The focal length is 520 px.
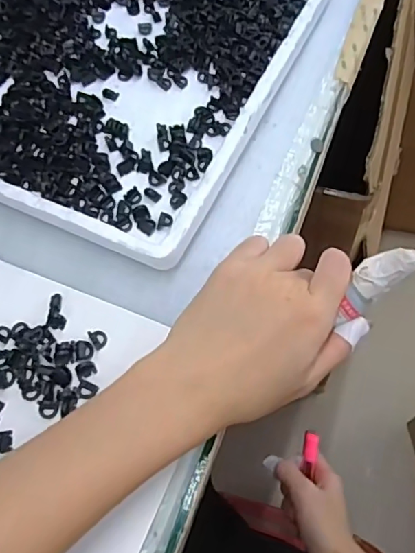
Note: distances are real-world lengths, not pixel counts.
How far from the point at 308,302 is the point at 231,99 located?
0.153 metres

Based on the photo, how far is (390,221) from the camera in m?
1.008

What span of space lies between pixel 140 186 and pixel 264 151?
87mm

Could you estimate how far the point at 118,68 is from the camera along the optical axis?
0.353m

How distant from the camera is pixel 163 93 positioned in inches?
13.65

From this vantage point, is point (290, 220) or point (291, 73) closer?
point (290, 220)

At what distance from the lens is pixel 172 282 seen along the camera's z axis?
0.304 metres

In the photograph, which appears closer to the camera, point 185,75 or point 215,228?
point 215,228

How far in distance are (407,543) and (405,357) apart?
0.292 meters

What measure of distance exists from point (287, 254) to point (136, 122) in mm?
137

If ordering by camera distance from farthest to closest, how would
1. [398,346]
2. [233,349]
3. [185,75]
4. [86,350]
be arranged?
[398,346]
[185,75]
[86,350]
[233,349]

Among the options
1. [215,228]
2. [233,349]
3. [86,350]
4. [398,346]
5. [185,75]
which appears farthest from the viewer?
[398,346]

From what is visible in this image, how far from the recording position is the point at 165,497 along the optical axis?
26.1 centimetres

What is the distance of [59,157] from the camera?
32.3cm

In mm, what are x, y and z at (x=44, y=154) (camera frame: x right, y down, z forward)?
(-102, -77, 325)

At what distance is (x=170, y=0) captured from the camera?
14.85 inches

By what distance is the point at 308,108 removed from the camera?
0.352 metres

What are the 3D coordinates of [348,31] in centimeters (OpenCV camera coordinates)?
(10.7, -18.8, 38.0)

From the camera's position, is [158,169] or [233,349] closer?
[233,349]

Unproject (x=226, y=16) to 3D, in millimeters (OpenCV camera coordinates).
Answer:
(14, -190, 363)

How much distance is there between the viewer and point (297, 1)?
0.367 meters

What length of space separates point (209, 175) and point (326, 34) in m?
0.165

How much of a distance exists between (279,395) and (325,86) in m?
0.222
